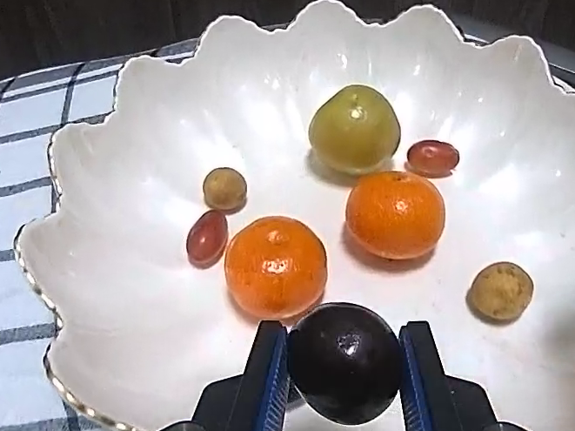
**To shove the white scalloped bowl at (174, 112) toward the middle of the image, which side of it do you press on, left or right?**
Left

**If x-coordinates increased from the right edge toward the left edge, would the dark plum have a lower x-coordinate than the red grape at (431, 156)?**
No

**Under the rule 'ignore the dark plum unless it is the nearer of it and the red grape at (431, 156) to the lens', is the dark plum ignored?**
No

**Which side of the red grape at (431, 156) would you tap to send it toward the middle of the picture, right or left?**
Right

